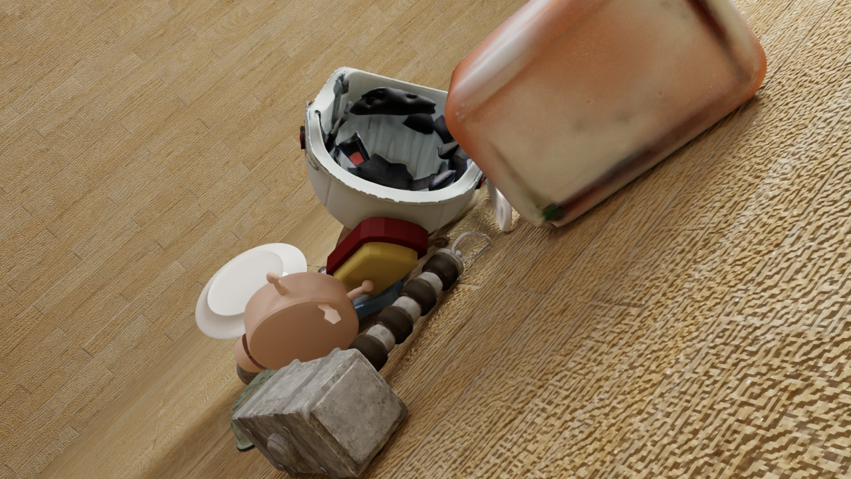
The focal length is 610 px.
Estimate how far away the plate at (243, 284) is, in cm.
93.5
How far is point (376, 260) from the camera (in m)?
0.719
